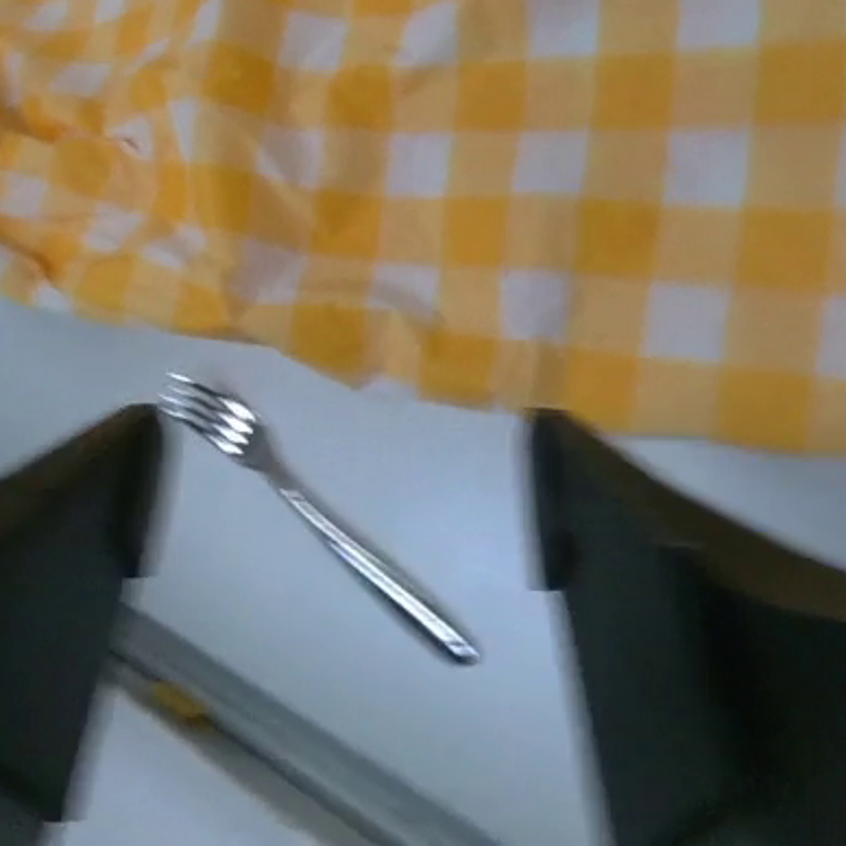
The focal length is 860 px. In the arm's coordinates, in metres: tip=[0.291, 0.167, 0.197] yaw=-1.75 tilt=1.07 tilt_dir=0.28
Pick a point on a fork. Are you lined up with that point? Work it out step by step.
Fork: at (210, 411)
Going straight down, the gripper lands at: (678, 389)
Offset right in the image ≈ -0.246 m
Offset up in the image ≈ -0.021 m
Image right, in the arm's axes = (cos(yaw), sin(yaw)) = (cos(-1.75), sin(-1.75)) = (-0.178, -0.984)
Image up, in the arm's axes = (-sin(yaw), cos(yaw)) = (0.984, -0.178)
Move = offset right × image right + offset up × image up = -0.246 × (-0.178, -0.984) + (-0.021) × (0.984, -0.178) = (0.023, 0.246) m
Goal = tip + move = (0.291, 0.167) + (0.023, 0.246) = (0.314, 0.413) m
Distance to move = √(0.023² + 0.246²) = 0.247 m
Lined up (within 0.02 m)? 0.247 ≥ 0.02, so no
